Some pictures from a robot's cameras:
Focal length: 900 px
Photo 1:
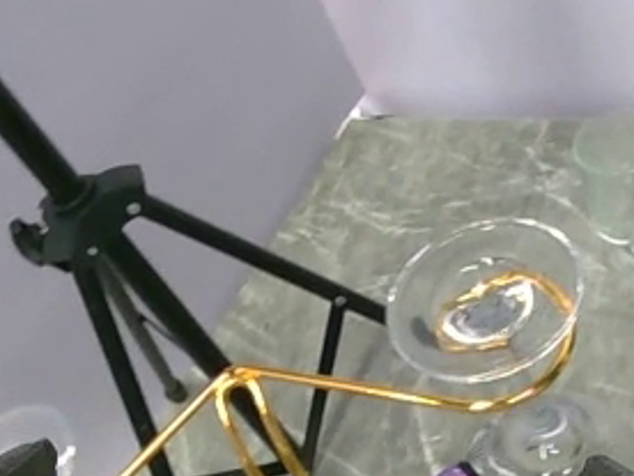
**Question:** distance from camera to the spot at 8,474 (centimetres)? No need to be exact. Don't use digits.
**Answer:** thirteen centimetres

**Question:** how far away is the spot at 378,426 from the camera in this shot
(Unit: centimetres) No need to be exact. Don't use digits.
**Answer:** sixty-seven centimetres

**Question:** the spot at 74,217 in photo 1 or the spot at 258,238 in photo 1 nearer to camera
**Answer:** the spot at 74,217 in photo 1

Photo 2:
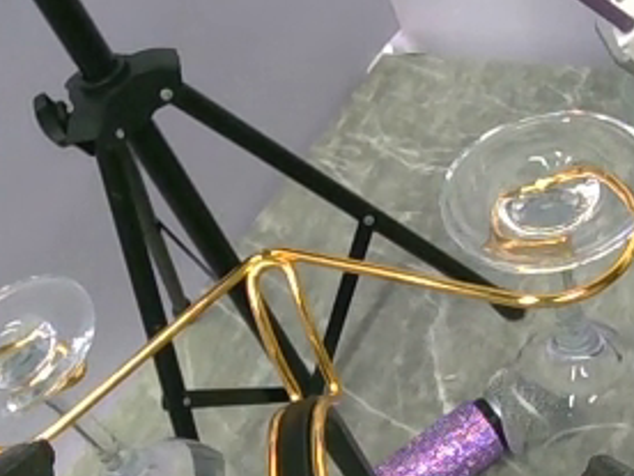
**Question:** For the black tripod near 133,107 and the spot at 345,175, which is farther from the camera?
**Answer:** the spot at 345,175

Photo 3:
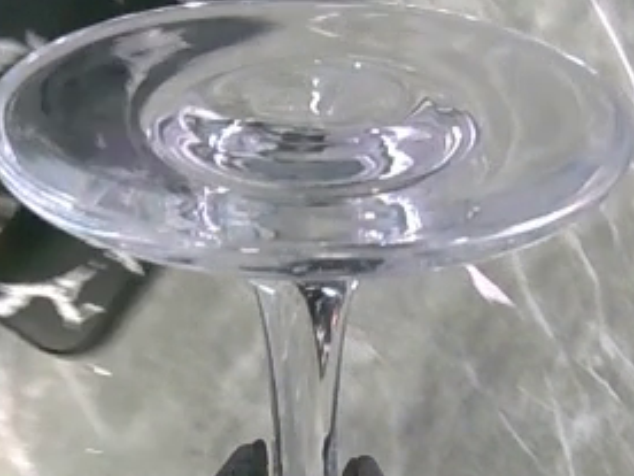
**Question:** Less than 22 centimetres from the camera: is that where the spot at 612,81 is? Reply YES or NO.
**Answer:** NO

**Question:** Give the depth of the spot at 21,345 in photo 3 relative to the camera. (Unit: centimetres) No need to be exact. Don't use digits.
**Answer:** thirty-three centimetres

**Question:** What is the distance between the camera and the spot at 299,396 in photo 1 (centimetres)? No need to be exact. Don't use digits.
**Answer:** seventy-one centimetres

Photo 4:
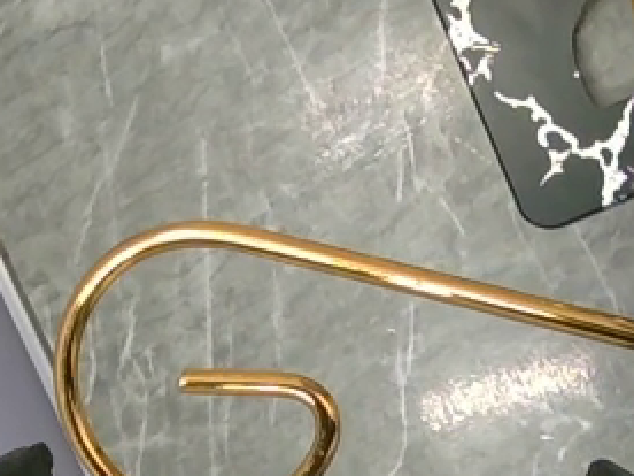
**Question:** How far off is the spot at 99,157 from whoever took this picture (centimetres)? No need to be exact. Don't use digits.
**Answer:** forty-eight centimetres

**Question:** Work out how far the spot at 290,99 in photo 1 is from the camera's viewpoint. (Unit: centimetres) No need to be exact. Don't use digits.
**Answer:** eighty-nine centimetres

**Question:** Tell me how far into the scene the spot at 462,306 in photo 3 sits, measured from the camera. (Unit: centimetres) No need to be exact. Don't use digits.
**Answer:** thirty-five centimetres

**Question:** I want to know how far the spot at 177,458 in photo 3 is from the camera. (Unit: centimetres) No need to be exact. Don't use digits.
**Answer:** thirty-three centimetres

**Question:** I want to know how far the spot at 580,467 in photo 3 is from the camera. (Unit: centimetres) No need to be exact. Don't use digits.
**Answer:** thirty-five centimetres

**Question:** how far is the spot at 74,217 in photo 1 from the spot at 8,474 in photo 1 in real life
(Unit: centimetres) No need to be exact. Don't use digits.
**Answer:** thirty-five centimetres

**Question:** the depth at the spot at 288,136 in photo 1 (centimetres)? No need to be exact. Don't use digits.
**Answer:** eighty-nine centimetres

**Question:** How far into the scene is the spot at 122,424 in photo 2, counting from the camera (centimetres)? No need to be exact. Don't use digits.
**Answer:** seventy centimetres

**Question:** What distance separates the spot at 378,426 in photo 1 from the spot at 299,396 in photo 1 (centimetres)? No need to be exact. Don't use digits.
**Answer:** eight centimetres

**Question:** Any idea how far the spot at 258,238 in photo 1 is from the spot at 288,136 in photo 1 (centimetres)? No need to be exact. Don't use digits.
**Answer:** ten centimetres

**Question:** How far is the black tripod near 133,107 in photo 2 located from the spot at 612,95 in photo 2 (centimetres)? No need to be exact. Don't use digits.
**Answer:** forty-seven centimetres

